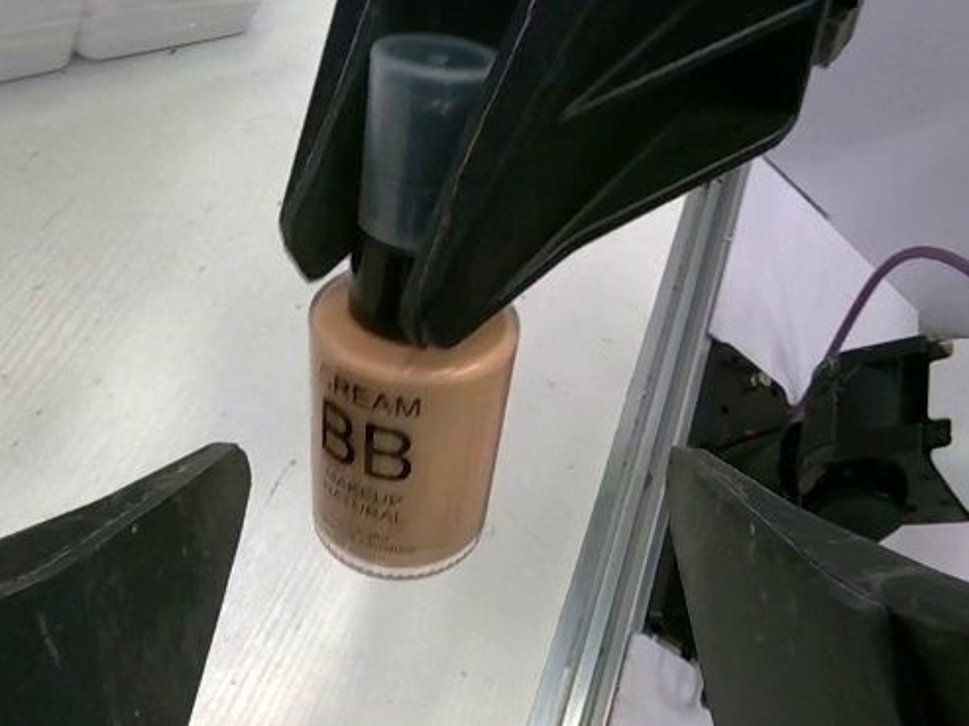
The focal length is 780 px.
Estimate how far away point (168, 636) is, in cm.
11.5
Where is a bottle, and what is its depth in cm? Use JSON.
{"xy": [405, 418], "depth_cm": 12.5}
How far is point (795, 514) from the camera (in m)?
0.11
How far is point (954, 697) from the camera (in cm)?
5.9
